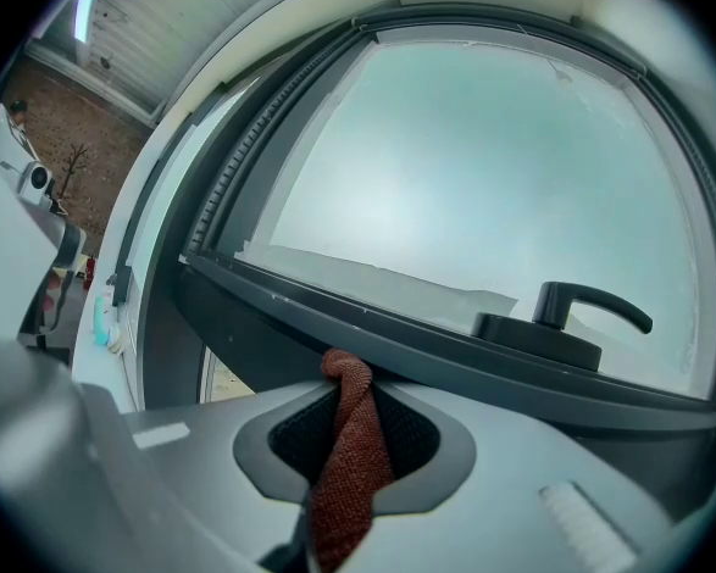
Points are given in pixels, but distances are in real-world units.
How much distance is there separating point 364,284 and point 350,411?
0.127m

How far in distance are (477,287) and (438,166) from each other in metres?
0.149

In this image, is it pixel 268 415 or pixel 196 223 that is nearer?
pixel 268 415

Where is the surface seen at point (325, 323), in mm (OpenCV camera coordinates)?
(-20, 23, 109)

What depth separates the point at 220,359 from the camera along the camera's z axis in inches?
6.36

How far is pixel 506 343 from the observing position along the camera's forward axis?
4.06 inches

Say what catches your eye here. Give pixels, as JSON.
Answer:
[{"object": "rust-red cloth", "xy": [342, 466]}, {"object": "black window handle", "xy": [559, 305]}]

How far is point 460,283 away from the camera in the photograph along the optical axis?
159mm

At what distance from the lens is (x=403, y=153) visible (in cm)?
20.8

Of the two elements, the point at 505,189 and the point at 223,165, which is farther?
the point at 223,165

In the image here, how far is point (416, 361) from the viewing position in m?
0.088

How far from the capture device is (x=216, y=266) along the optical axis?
16.5 centimetres

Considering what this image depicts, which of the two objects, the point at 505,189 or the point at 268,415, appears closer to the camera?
the point at 268,415

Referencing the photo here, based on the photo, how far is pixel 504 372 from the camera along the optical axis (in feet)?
0.274

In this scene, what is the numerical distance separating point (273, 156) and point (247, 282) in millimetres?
252

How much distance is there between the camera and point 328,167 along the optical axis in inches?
9.74

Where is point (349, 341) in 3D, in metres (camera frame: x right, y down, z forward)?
(-0.005, 0.032, 0.102)

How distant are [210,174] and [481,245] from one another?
376mm
